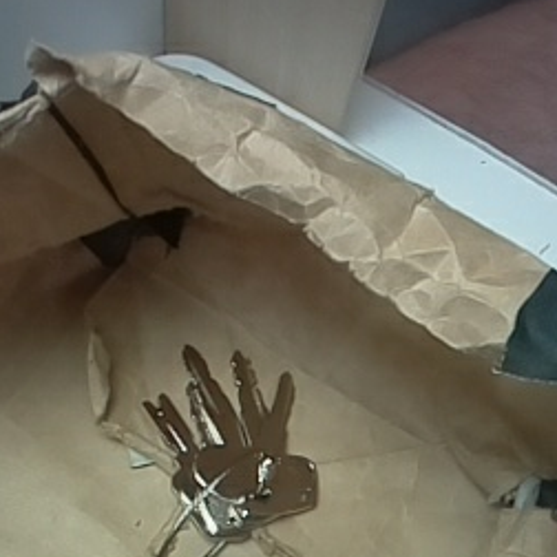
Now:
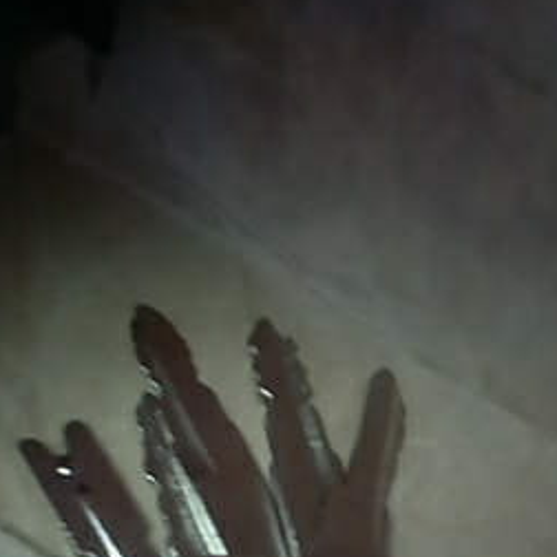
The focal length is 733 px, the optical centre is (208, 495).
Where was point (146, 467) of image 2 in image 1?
[191, 412]
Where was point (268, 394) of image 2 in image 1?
[239, 382]
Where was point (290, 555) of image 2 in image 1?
[248, 445]
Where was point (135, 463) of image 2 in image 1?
[187, 410]
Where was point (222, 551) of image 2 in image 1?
[222, 444]
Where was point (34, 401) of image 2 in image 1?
[145, 385]
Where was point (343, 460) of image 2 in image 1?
[268, 409]
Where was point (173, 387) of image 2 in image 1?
[201, 380]
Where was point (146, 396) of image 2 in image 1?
[190, 384]
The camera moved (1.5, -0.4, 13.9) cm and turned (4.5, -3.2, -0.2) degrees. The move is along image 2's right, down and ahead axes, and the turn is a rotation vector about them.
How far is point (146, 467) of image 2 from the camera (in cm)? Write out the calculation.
Same point in image 1: (191, 412)
Lens distortion: small
With the camera's turn undone = (191, 412) rotated by (-4.5, 3.2, 0.2) degrees = (232, 470)
Disparity in x = 232 - 146 = 86 px
Pixels from centre = 232 - 208 = 24 px
Depth = (focal length * move right - pixels from centre * move ahead) / disparity = (733 * 1.5 - 24 * 13.9) / 86 = (1099.5 - 333.6) / 86 = 765.9 / 86 = 8.9 cm
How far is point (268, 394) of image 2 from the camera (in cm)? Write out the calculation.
Same point in image 1: (239, 382)
Lens distortion: small
With the camera's turn undone = (239, 382) rotated by (-4.5, 3.2, 0.2) degrees = (280, 440)
Disparity in y = 440 - 394 = 46 px
Pixels from centre = 440 - 495 = -55 px
Depth = (focal length * move down - pixels from centre * move ahead) / disparity = (733 * (-0.4) - (-55) * 13.9) / 46 = (-293.2 - (-764.5)) / 46 = 471.3 / 46 = 10.2 cm
